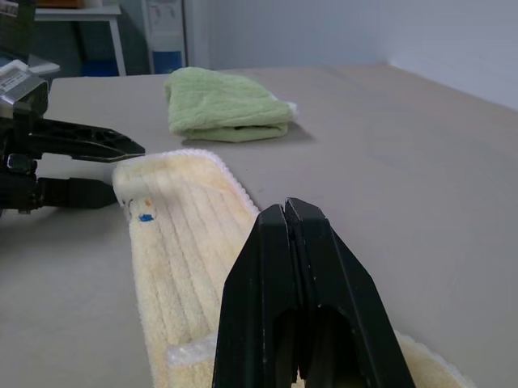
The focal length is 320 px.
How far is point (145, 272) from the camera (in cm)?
22.2
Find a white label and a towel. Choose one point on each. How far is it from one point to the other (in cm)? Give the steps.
White label: at (13, 77), depth: about 21.7 cm
Towel: at (214, 105), depth: about 39.4 cm
Offset across the image: about 12.0 cm
Depth offset = 39.4 - 21.7 = 17.7 cm
Distance = sqrt(offset across the image^2 + depth offset^2) = sqrt(12.0^2 + 17.7^2) = 21.4 cm
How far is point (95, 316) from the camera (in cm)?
19.4
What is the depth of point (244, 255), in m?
0.071
